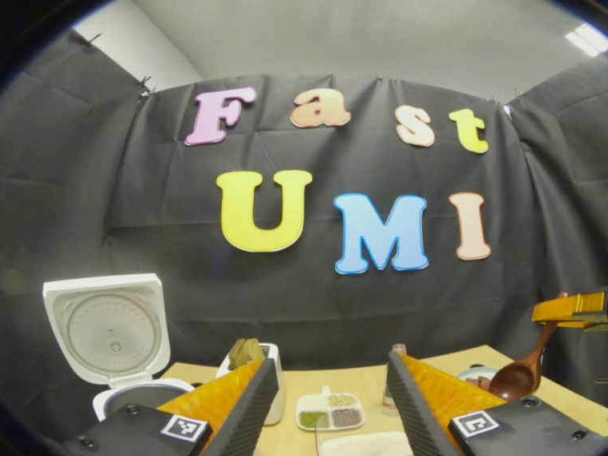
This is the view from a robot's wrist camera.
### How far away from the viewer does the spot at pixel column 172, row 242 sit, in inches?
35.4in.

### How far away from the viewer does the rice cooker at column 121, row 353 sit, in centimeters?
37.5cm.

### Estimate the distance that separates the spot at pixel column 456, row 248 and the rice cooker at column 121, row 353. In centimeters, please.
115.0cm.

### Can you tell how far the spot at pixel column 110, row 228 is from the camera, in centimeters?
87.8cm.

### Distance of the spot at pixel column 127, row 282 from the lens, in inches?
15.2in.

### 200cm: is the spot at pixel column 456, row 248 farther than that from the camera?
Nope.

